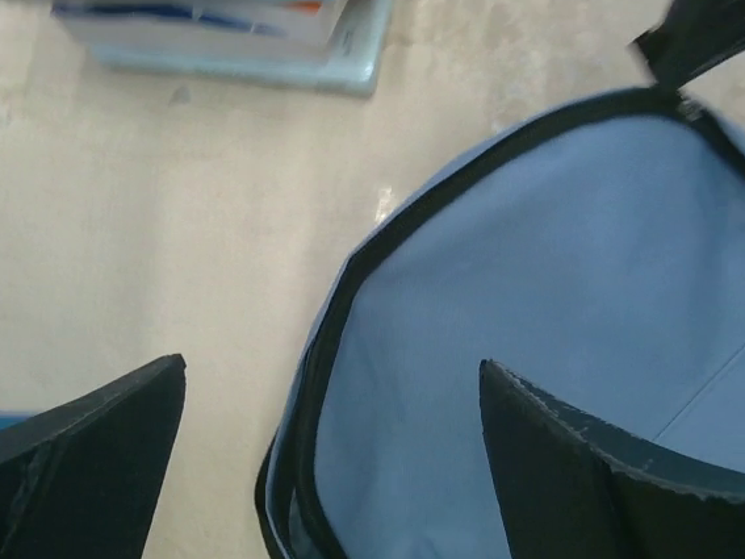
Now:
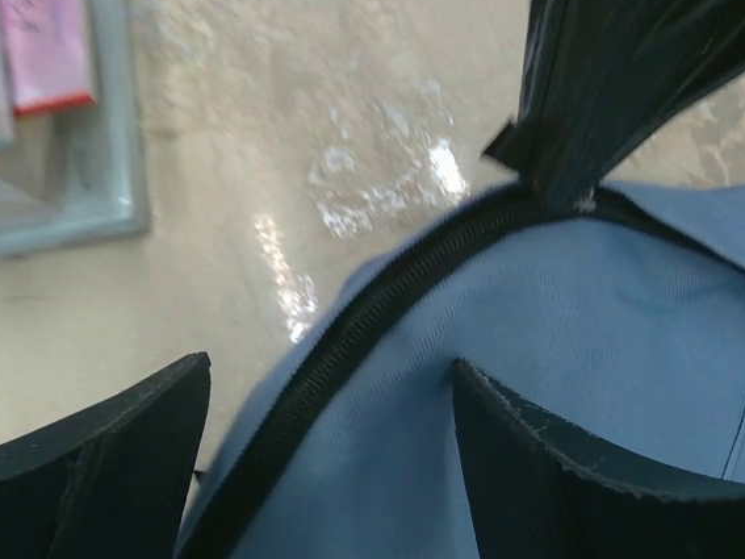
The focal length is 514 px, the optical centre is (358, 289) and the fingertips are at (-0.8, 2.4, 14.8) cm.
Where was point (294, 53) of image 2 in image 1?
[510, 11]
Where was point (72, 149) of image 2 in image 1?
[347, 27]
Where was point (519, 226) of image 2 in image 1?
[627, 111]
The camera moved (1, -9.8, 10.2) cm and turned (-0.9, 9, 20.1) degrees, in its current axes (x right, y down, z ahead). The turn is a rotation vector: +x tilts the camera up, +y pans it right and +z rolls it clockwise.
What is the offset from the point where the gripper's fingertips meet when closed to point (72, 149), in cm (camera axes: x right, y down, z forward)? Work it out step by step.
In image 1: (347, 27)
Lens distortion: small
Corrected for the turn = (347, 27) rotated by (0.9, -9, -20.1) degrees = (171, 44)
Disparity in y = 44 - 149 = -105 px
Pixels from centre = 44 - 289 = -245 px
Depth = (focal length * move down - pixels from centre * move ahead) / disparity = (514 * (-9.8) - (-245) * 10.2) / (-105) = (-5037.2 - (-2499)) / (-105) = -2538.2 / (-105) = 24.2 cm
Right of the camera: about -13.6 cm
Down from the camera: about -6.7 cm
From the fingertips = (right, down, depth) - fingertips = (-13.6, -6.7, 24.2) - (-0.8, 2.4, 14.8) = (-12.8, -9.1, 9.4) cm
Is that point where the fingertips would close? no
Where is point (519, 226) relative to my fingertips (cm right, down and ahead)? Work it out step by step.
In image 1: (627, 111)
Lens distortion: small
Corrected for the turn = (627, 111) rotated by (0.9, -9, -20.1) degrees = (461, 48)
Disparity in y = 48 - 226 = -178 px
Pixels from centre = 48 - 289 = -241 px
Depth = (focal length * move down - pixels from centre * move ahead) / disparity = (514 * (-9.8) - (-241) * 10.2) / (-178) = (-5037.2 - (-2458.2)) / (-178) = -2579 / (-178) = 14.5 cm
Right of the camera = (x - centre x) * depth / focal length = (519 - 358) * 14.5 / 514 = 4.5 cm
Down from the camera = (y - centre y) * depth / focal length = (226 - 289) * 14.5 / 514 = -1.8 cm
From the fingertips = (right, down, depth) - fingertips = (4.5, -1.8, 14.5) - (-0.8, 2.4, 14.8) = (5.3, -4.2, -0.3) cm
Is that point where the fingertips would close? no
